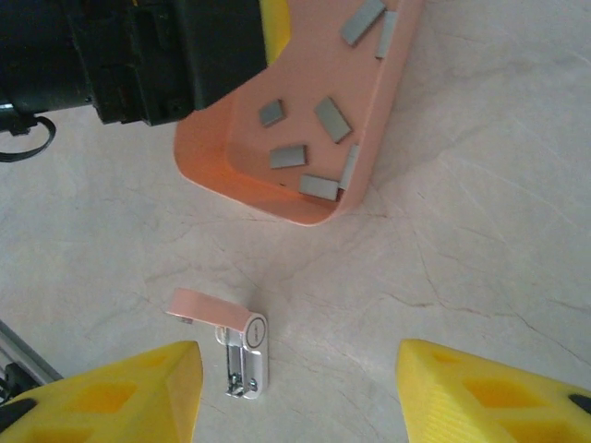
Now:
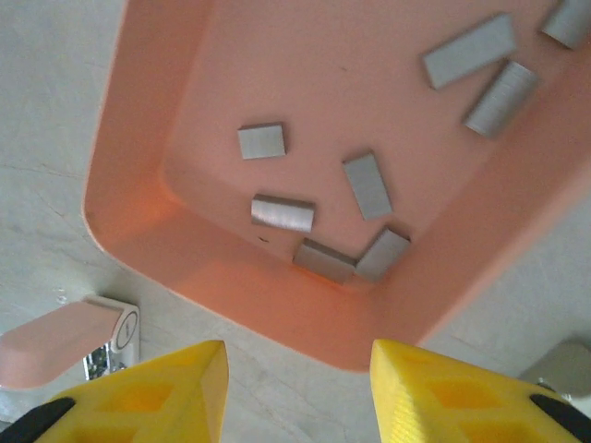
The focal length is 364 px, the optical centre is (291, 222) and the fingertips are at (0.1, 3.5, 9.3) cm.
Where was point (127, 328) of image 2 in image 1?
[256, 331]
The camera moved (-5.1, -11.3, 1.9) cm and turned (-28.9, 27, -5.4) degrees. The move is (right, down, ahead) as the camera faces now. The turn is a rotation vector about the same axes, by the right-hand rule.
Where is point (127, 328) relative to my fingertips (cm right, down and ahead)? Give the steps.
In image 1: (256, 331)
Lens distortion: small
Corrected for the turn = (256, 331) rotated by (28.9, -27, 5.4) degrees = (55, 128)
Disparity in y = 128 - 328 = -200 px
Pixels from centre = 128 - 222 = -94 px
Depth = (focal length * move down - pixels from centre * move ahead) / disparity = (364 * (-11.3) - (-94) * 1.9) / (-200) = (-4113.2 - (-178.6)) / (-200) = -3934.6 / (-200) = 19.7 cm
Right of the camera = (x - centre x) * depth / focal length = (127 - 291) * 19.7 / 364 = -8.9 cm
Down from the camera = (y - centre y) * depth / focal length = (328 - 222) * 19.7 / 364 = 5.7 cm
Offset = (right, down, depth) - fingertips = (-8.9, 5.7, 19.7) - (0.1, 3.5, 9.3) = (-9.0, 2.2, 10.4) cm
Between the fingers? no
